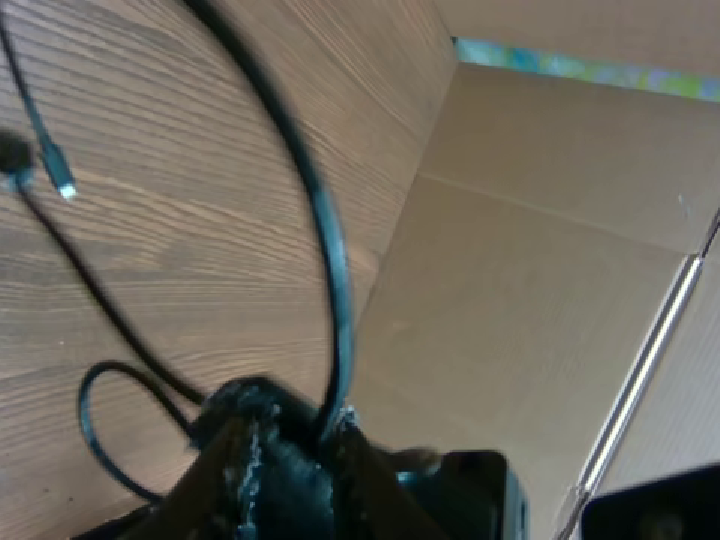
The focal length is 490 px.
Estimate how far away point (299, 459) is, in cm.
10.9
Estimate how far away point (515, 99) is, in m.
0.82
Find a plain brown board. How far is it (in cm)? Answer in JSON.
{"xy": [605, 155], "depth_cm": 75.3}
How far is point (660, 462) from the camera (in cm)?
70.4
